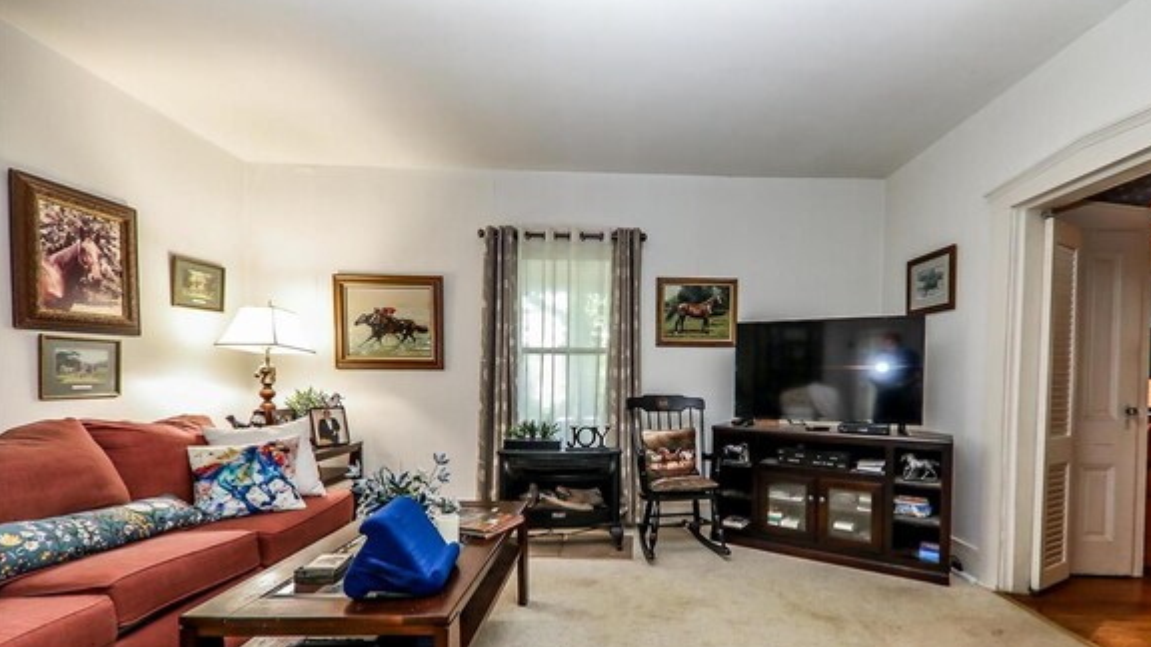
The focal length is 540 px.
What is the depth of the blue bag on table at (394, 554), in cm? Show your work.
Edges: (348, 564), (457, 563)
Physical span ≈ 30.1 cm
Apparent span = sqrt((457 - 348)^2 + (564 - 563)^2) = 109 px
Depth = focal length * physical span / apparent span = 540 * 30.1 / 109 = 149.1 cm
